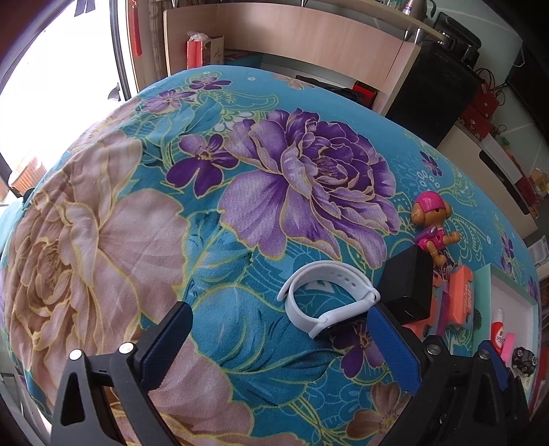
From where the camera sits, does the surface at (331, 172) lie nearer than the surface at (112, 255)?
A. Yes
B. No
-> B
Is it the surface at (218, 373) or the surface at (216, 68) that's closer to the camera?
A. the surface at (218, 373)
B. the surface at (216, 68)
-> A
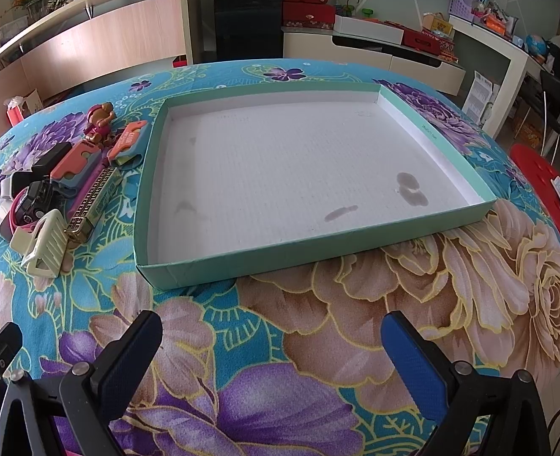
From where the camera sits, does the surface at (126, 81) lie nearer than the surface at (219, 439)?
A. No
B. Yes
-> A
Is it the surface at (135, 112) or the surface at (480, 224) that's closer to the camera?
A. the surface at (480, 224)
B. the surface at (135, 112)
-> A
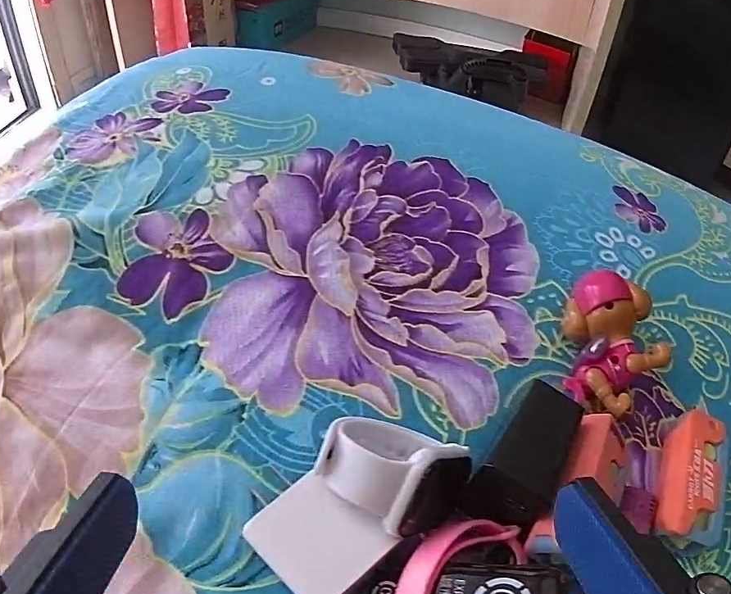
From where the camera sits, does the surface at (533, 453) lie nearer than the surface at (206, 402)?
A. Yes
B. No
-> A
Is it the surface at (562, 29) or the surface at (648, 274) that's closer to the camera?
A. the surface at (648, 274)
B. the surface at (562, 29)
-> A
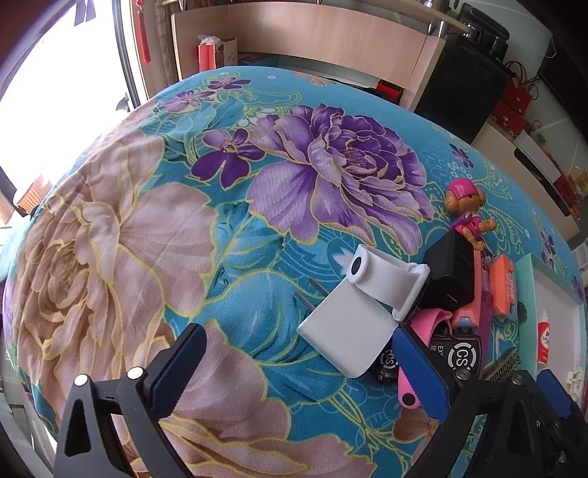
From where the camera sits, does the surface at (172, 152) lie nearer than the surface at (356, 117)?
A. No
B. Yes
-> B
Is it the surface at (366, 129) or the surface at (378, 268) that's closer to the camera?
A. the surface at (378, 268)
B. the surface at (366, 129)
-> A
